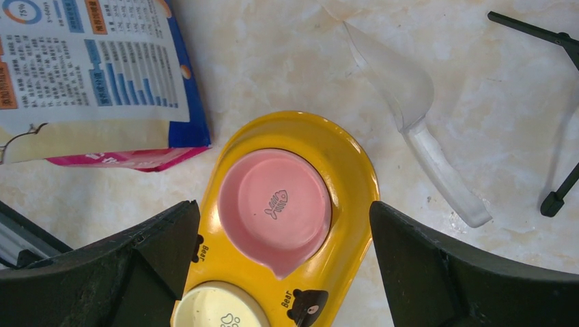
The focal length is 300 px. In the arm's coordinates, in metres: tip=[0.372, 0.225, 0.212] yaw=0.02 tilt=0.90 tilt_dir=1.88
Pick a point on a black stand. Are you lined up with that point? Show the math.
Black stand: pixel (550, 202)
Where the gripper would land if lowered straight down: (336, 184)
Offset right in the picture ~ 0.186 m
Offset up in the picture ~ -0.014 m
Picture right, in the arm's axes = (cos(yaw), sin(yaw)) = (cos(0.02), sin(0.02)) = (1.000, 0.020)
Picture up, in the arm's axes = (-sin(yaw), cos(yaw)) = (-0.020, 1.000)
Move = offset right * picture right + offset up * picture up = 0.186 * (1.000, 0.020) + (-0.014) * (-0.020, 1.000) = (0.186, -0.010) m
Target = tip + move = (0.372, 0.225) + (0.186, -0.010) = (0.558, 0.215) m
Distance to move = sqrt(0.186**2 + (-0.010)**2) = 0.186 m
Lined up (within 0.02 m)? 0.186 >= 0.02, so no
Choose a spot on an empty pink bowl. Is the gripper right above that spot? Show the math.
Empty pink bowl: pixel (273, 204)
Where the gripper would land if lowered straight down: (336, 184)
Offset right in the picture ~ -0.078 m
Offset up in the picture ~ -0.027 m
Picture right, in the arm's axes = (cos(yaw), sin(yaw)) = (cos(0.02), sin(0.02)) = (1.000, 0.020)
Picture up, in the arm's axes = (-sin(yaw), cos(yaw)) = (-0.020, 1.000)
Move = offset right * picture right + offset up * picture up = -0.078 * (1.000, 0.020) + (-0.027) * (-0.020, 1.000) = (-0.077, -0.029) m
Target = tip + move = (0.372, 0.225) + (-0.077, -0.029) = (0.295, 0.196) m
Distance to move = sqrt((-0.077)**2 + (-0.029)**2) = 0.082 m
Lined up (within 0.02 m)? 0.082 >= 0.02, so no
